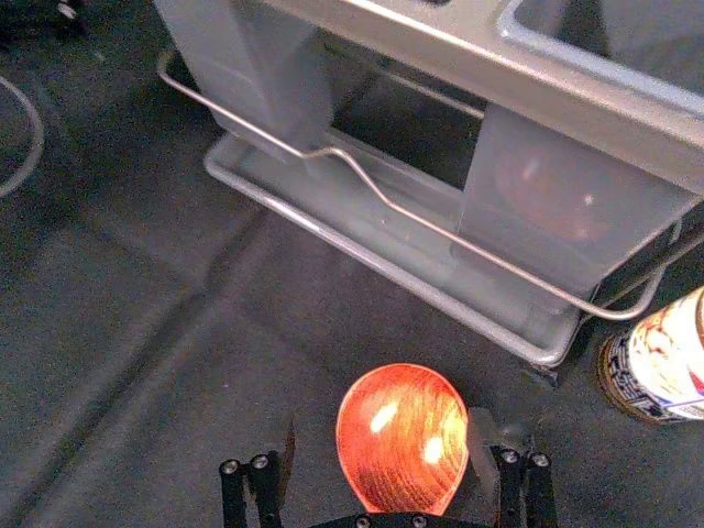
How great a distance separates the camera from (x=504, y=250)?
172mm

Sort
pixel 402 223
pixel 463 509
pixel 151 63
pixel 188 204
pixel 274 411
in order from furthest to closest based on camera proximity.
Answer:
1. pixel 151 63
2. pixel 188 204
3. pixel 402 223
4. pixel 274 411
5. pixel 463 509

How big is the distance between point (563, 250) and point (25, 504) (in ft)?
0.899

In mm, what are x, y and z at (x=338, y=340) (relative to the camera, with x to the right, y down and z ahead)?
(-7, 42, 240)

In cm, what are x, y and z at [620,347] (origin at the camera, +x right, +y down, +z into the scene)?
(12.3, 3.8, 19.6)

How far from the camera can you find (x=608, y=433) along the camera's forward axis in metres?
0.211

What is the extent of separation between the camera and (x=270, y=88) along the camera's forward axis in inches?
7.34

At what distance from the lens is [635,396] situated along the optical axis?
0.189 meters

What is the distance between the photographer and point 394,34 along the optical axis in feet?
0.354

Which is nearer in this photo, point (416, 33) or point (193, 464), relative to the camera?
point (416, 33)

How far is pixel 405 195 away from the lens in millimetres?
261

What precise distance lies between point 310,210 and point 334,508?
0.162m

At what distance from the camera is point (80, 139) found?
0.305m

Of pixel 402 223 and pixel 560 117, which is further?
pixel 402 223

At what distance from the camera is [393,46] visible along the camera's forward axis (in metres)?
0.111

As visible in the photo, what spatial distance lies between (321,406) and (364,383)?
4.3cm

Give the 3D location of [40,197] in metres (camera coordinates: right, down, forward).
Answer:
(-0.210, -0.046, 0.290)

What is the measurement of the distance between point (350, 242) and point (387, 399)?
87 millimetres

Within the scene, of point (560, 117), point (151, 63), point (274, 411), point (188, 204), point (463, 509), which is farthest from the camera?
point (151, 63)

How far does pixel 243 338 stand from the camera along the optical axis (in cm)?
24.5

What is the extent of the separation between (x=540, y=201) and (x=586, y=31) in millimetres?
52

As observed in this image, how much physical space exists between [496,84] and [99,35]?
0.369 metres

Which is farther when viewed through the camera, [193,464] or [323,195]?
[323,195]
